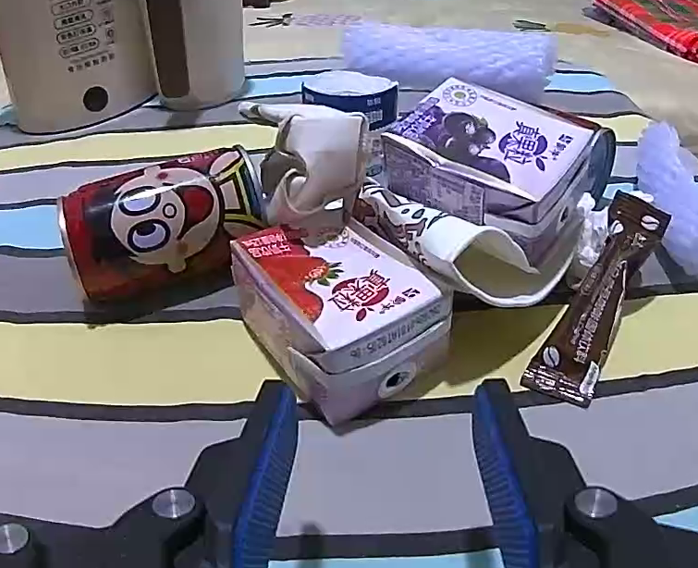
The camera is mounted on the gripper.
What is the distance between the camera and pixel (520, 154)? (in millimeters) 198 mm
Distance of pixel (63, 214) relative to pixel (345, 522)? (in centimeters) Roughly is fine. 16 cm
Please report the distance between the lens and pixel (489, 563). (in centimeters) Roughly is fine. 14 cm
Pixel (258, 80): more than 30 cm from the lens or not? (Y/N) Y
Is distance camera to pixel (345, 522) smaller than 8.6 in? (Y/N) Y
